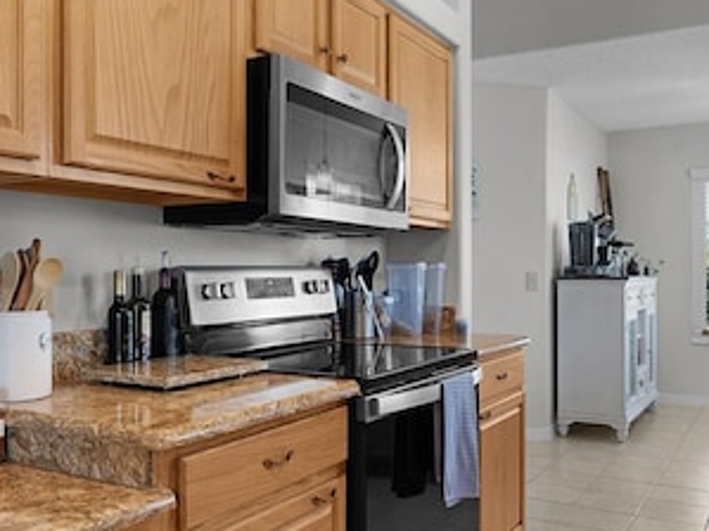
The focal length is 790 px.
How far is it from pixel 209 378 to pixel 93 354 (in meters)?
0.36

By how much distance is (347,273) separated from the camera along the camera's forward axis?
301 cm

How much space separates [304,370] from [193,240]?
594mm

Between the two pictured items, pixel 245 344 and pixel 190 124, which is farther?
pixel 245 344

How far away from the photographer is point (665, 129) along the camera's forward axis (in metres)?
7.16

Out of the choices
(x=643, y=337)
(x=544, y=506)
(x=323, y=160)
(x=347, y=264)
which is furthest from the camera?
(x=643, y=337)

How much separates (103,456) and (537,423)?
4.58 m

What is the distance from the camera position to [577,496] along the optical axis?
416cm

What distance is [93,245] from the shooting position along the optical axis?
208 cm

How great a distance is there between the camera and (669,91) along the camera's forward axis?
18.9 feet

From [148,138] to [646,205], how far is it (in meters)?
6.26

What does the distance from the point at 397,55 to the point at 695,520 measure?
2613mm

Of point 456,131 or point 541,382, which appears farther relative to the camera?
point 541,382

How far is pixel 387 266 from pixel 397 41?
94 cm

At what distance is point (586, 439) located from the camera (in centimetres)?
553

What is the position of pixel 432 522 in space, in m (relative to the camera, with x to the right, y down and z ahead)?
(0.22, 0.74, 2.23)

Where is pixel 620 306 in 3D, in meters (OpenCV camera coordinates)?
(1.87, 0.29, 5.53)

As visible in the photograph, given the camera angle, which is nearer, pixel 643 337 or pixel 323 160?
pixel 323 160

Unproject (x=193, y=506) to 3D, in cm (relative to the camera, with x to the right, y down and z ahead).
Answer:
(-29, 44, 142)

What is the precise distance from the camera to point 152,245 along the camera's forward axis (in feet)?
7.44

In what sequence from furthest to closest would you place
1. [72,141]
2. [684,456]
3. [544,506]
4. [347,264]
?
[684,456] → [544,506] → [347,264] → [72,141]

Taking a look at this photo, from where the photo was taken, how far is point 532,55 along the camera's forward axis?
4.70m

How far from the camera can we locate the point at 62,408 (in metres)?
1.60
